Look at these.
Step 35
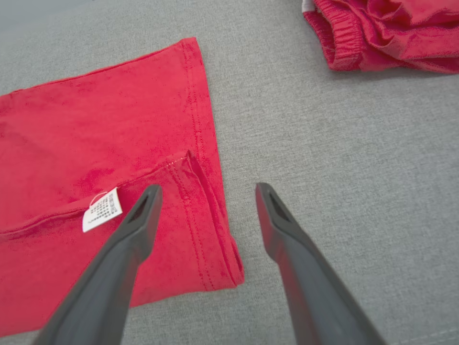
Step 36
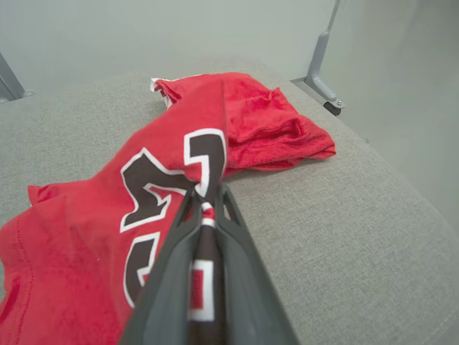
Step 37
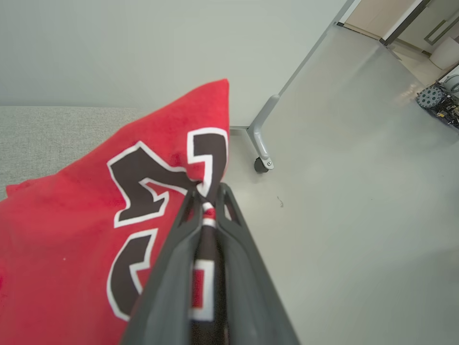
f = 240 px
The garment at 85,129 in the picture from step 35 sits 20.7 cm from the camera.
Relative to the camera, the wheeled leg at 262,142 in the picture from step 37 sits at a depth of 94.0 cm.
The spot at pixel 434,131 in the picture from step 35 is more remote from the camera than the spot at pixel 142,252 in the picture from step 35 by 11.7 cm.
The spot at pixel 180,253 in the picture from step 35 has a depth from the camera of 16.7 cm.
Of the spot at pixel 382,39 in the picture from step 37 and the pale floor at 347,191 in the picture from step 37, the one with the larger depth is the spot at pixel 382,39 in the picture from step 37.
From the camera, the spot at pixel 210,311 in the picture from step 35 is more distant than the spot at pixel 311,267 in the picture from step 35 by 9.0 cm.
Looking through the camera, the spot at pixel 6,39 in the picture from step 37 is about 39.7 cm away.
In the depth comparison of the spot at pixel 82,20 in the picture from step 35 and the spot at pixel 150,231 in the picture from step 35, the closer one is the spot at pixel 150,231 in the picture from step 35.
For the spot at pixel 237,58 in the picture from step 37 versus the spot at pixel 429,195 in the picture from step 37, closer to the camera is the spot at pixel 237,58 in the picture from step 37.
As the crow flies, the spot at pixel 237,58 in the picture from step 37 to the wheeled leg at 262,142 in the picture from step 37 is 35.4 cm.
